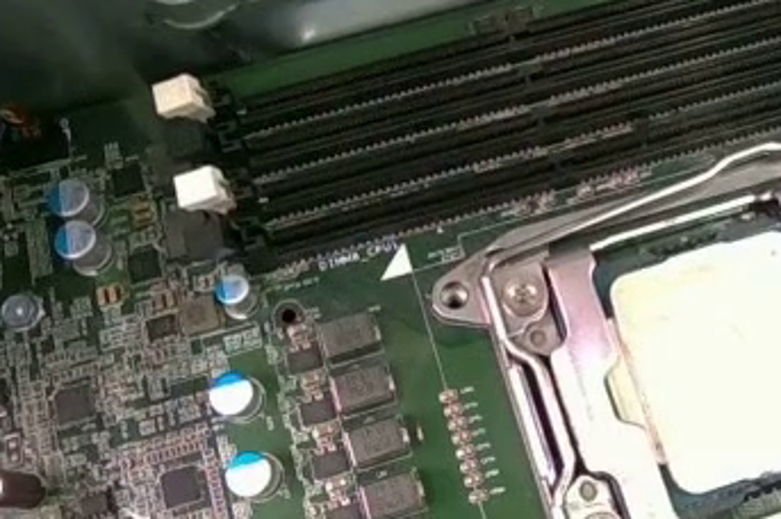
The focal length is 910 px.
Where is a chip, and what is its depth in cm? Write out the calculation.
Location: (392, 495)
Endpoints: (364, 507), (420, 488)
Span in the image = sqrt((420 - 364)^2 + (507 - 488)^2) = 59 px
Physical span ≈ 1.0 cm
Distance from the camera = focal length * physical span / span in the image = 910 * 1.0 / 59 = 15.4 cm
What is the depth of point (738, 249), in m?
0.176
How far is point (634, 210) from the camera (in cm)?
18.3
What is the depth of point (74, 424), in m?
0.169
